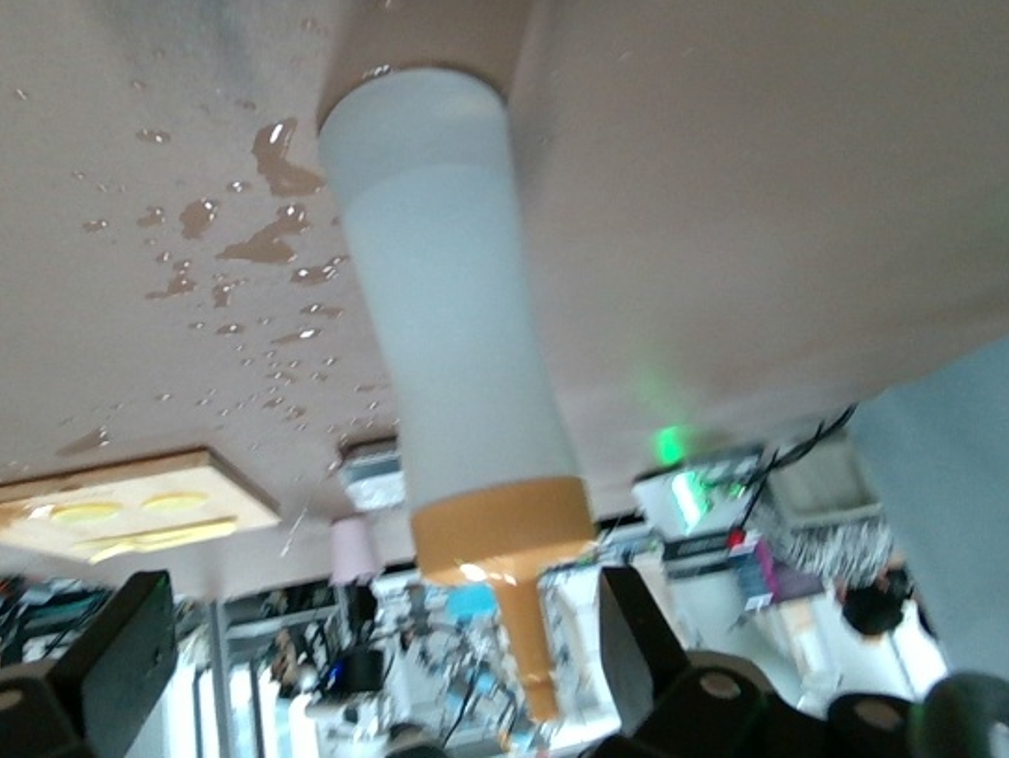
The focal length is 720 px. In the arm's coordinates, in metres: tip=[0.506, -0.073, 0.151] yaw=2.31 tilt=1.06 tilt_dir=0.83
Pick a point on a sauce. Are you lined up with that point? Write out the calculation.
Sauce: pixel (453, 330)
Going straight down, the gripper lands at: (312, 48)
Offset right in the image ≈ 0.028 m
Offset up in the image ≈ -0.016 m
Image right, in the arm's axes = (cos(yaw), sin(yaw)) = (cos(2.31), sin(2.31)) = (-0.674, 0.739)
Image up, in the arm's axes = (-sin(yaw), cos(yaw)) = (-0.739, -0.674)
Move = offset right × image right + offset up × image up = 0.028 × (-0.674, 0.739) + (-0.016) × (-0.739, -0.674) = (-0.007, 0.031) m
New position = tip + move = (0.506, -0.073) + (-0.007, 0.031) = (0.499, -0.042) m
Distance to move = √((-0.007)² + 0.031²) = 0.032 m
Lined up (within 0.02 m)? 0.032 ≥ 0.02, so no
